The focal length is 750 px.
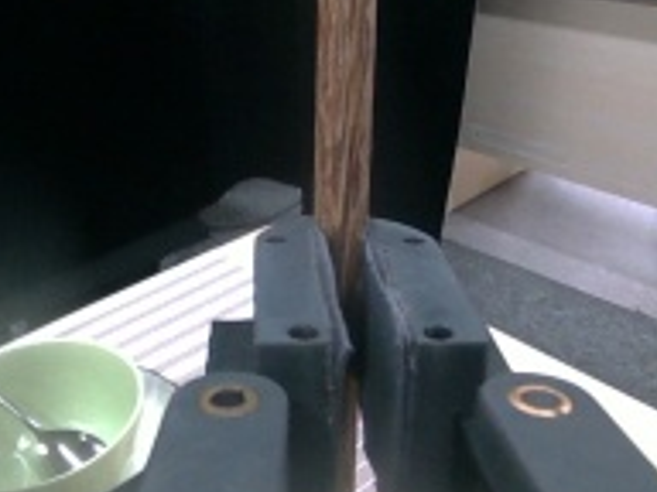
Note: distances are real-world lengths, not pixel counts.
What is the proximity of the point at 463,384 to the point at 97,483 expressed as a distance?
0.342 meters

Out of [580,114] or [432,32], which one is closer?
[432,32]

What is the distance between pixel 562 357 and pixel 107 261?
102.1cm

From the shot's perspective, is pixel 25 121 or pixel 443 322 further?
pixel 25 121

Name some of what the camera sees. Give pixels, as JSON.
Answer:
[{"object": "spoon", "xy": [70, 445]}]

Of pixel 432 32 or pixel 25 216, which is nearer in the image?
pixel 432 32

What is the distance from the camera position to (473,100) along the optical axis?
1817 millimetres

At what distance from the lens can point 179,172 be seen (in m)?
1.789

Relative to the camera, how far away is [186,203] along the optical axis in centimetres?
184.7

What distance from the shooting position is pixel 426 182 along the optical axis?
1560mm

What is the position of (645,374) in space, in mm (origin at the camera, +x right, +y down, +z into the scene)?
(617, 251, 1510)

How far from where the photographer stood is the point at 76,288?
1649 mm

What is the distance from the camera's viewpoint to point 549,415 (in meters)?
0.069

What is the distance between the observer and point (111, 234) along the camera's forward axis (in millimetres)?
1697

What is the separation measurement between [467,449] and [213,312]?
538 millimetres

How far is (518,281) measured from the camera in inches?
71.10

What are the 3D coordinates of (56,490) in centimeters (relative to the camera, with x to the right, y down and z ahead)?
(-13.3, 12.0, 35.5)

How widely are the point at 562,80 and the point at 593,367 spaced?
60.6 cm
